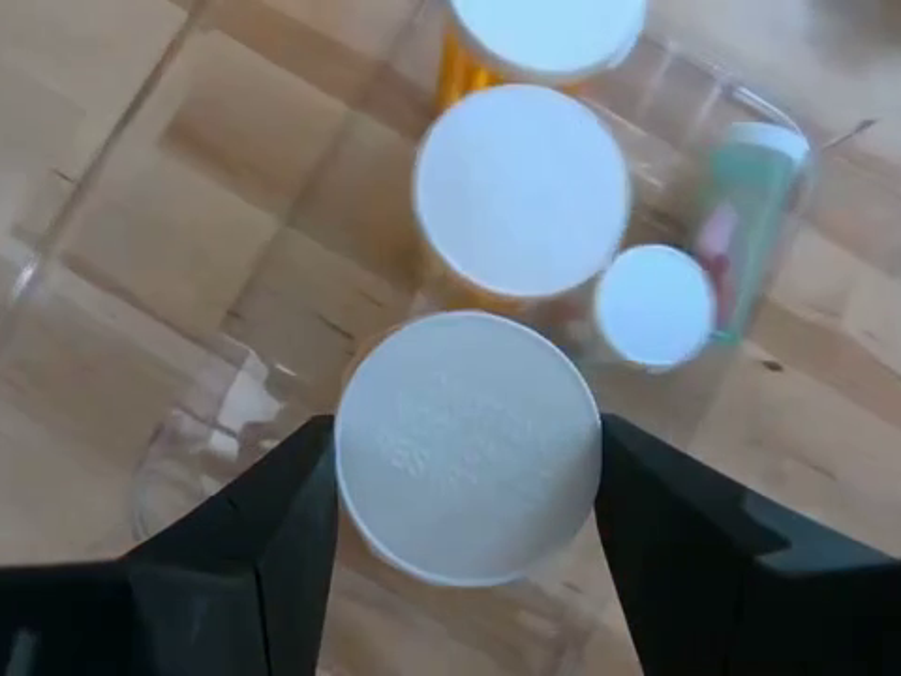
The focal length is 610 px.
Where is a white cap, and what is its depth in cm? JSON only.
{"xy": [520, 169], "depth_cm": 12.1}
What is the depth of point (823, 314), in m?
0.198
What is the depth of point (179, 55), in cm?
19.3
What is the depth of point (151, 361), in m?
0.184
